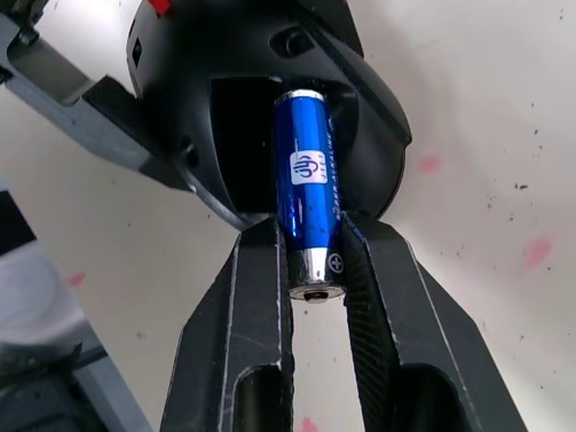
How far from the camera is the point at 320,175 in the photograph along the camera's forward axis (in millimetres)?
102

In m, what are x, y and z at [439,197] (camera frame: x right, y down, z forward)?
(0.043, -0.005, 0.130)

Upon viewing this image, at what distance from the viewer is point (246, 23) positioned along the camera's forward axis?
11.5 centimetres

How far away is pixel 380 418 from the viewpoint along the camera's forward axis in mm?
66

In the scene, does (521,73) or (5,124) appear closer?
(521,73)

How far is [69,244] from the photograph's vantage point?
17.4cm

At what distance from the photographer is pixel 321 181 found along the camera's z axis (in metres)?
0.101

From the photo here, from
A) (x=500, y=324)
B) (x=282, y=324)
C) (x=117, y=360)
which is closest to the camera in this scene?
(x=282, y=324)

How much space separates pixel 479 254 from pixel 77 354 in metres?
0.325

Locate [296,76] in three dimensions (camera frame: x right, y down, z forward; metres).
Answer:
(0.002, -0.035, 0.111)

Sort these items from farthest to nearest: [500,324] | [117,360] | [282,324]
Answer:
[117,360]
[500,324]
[282,324]

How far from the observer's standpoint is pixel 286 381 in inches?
2.43

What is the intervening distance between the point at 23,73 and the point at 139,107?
0.113 ft

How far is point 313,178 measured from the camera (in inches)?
3.98

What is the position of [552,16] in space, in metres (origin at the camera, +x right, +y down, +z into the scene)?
(0.073, -0.055, 0.123)

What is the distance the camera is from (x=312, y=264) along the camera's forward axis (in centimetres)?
9.3

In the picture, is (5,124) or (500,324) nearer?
(500,324)

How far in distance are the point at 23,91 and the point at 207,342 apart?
0.092m

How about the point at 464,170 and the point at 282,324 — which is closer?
the point at 282,324

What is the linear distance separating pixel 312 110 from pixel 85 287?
11.7cm

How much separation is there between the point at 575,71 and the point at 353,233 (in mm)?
84

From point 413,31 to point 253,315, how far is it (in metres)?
0.107

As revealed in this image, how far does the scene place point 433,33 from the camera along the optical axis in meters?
0.132
